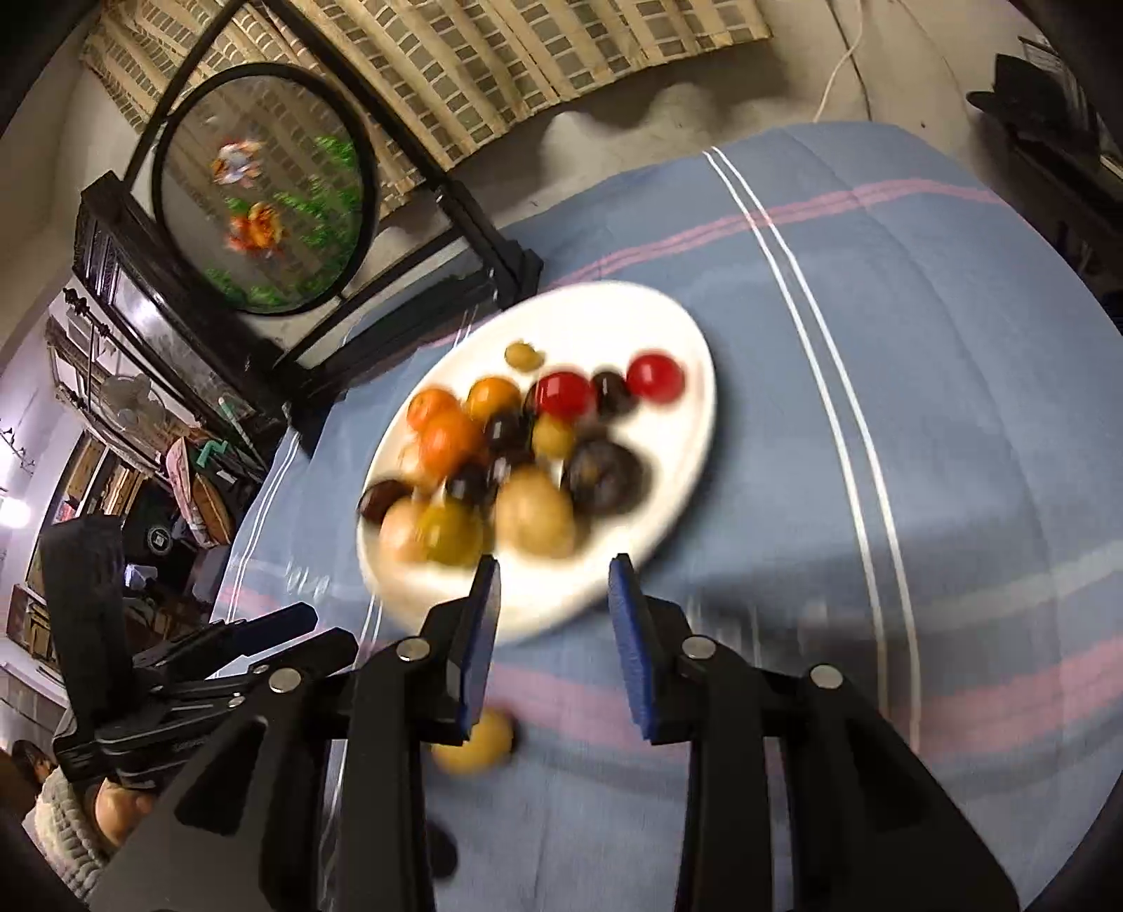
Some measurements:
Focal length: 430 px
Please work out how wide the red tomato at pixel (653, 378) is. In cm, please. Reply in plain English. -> The red tomato at pixel (653, 378) measures 3.1 centimetres across.
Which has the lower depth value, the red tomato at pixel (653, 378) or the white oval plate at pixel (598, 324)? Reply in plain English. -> Of the red tomato at pixel (653, 378) and the white oval plate at pixel (598, 324), nearest the camera position is the red tomato.
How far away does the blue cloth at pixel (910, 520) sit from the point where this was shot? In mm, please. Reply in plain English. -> The distance between the lens and the blue cloth at pixel (910, 520) is 129 millimetres.
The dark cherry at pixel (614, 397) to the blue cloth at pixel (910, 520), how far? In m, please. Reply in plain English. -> The blue cloth at pixel (910, 520) lies at a distance from the dark cherry at pixel (614, 397) of about 0.164 metres.
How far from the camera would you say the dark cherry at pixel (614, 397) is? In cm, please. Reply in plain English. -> Along the camera's viewing axis, the dark cherry at pixel (614, 397) is 23.5 centimetres out.
